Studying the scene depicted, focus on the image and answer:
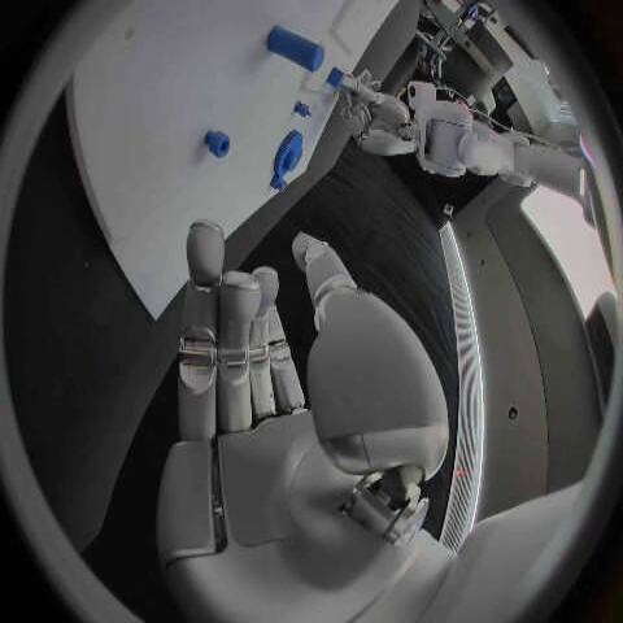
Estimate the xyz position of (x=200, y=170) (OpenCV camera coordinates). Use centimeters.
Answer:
(-8.1, -8.6, 10.2)

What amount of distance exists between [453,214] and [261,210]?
3604 millimetres

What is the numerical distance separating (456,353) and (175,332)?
7.580ft

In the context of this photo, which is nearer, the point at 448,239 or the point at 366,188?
the point at 366,188

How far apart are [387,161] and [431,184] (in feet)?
2.692

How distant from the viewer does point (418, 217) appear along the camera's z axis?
2.155 m

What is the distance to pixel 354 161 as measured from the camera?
1704mm

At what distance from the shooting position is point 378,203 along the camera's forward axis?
1596mm

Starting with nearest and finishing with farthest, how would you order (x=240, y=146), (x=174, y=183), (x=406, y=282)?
1. (x=174, y=183)
2. (x=240, y=146)
3. (x=406, y=282)

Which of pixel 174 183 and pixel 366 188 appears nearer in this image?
pixel 174 183

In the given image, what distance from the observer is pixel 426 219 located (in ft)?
7.726

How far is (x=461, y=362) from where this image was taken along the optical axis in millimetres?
1467

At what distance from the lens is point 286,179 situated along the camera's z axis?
0.969 feet

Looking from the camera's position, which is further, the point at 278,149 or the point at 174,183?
the point at 278,149

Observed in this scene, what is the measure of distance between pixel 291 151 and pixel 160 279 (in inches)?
8.34

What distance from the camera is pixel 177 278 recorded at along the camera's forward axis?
0.511 feet

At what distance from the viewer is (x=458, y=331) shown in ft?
5.454

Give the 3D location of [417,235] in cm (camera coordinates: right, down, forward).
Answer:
(138.8, -76.6, 186.8)

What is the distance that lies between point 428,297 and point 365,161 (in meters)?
1.537

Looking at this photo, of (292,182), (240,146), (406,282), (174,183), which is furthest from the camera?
(406,282)

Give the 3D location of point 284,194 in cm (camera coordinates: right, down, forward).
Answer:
(-5.0, -21.8, 37.0)

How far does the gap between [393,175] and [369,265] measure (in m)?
2.012

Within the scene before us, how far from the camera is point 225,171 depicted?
0.440ft
